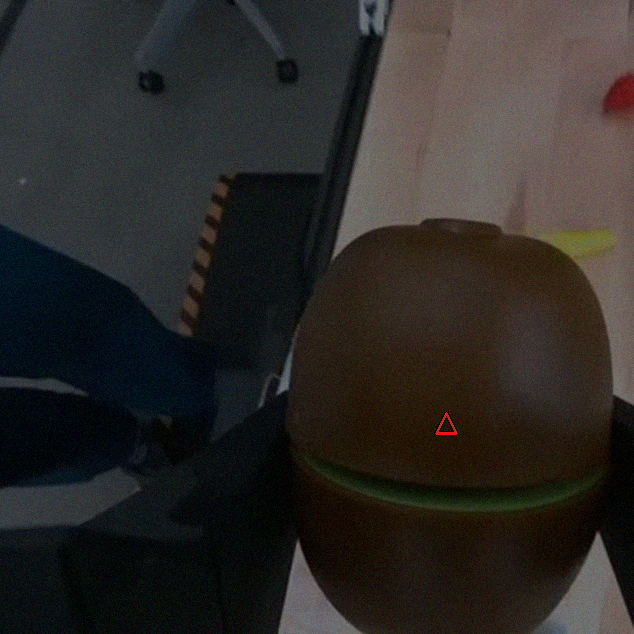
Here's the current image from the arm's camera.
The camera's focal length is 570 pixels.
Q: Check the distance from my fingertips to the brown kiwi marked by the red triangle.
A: 38 mm
